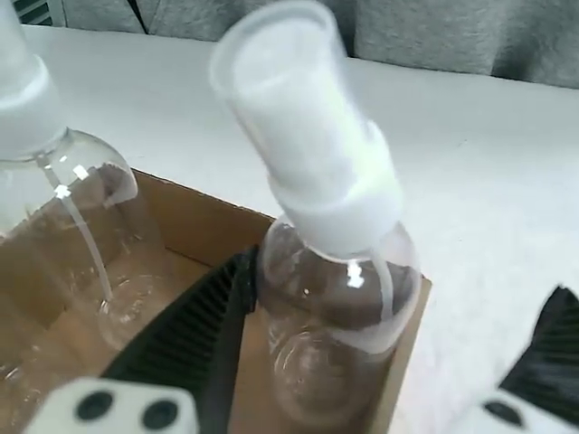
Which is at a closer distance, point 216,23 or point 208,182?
point 208,182

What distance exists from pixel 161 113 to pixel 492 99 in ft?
0.855

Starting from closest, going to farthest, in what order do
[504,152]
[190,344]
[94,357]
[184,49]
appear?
[190,344]
[94,357]
[504,152]
[184,49]

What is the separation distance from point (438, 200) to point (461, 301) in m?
0.070

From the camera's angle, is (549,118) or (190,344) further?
(549,118)

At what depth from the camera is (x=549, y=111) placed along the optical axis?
31.3 cm

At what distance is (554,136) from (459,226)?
12.5cm

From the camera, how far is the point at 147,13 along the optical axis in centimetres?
39.7

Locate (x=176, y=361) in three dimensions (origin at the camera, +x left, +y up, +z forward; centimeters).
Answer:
(2.6, -3.1, 8.9)

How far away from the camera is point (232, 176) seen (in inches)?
10.63

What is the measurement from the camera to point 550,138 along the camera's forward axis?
291 mm

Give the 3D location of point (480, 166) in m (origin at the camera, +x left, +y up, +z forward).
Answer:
(-0.121, 0.033, 0.270)

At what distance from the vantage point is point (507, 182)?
26.0 centimetres

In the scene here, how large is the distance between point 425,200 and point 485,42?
159 millimetres

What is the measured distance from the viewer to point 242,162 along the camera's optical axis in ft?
0.917

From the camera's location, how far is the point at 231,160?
0.281 meters

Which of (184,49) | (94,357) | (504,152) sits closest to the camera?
(94,357)

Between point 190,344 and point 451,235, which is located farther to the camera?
point 451,235

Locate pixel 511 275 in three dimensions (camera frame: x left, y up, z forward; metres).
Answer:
(-0.112, -0.030, 0.214)

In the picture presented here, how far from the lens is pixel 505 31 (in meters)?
0.311

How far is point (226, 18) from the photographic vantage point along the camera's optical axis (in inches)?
14.77

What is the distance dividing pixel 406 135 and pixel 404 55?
0.091m
